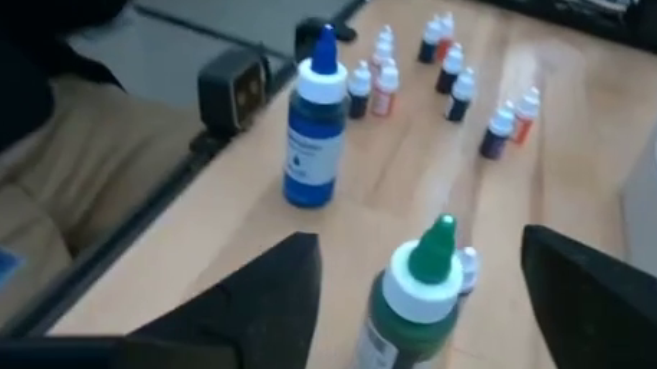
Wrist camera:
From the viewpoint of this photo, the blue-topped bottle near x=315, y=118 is 26.4 centimeters away.
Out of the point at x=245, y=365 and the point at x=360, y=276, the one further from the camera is the point at x=360, y=276.
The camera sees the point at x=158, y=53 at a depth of 197.3 centimeters.
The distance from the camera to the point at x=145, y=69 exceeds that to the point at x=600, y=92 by 139.0 centimeters.
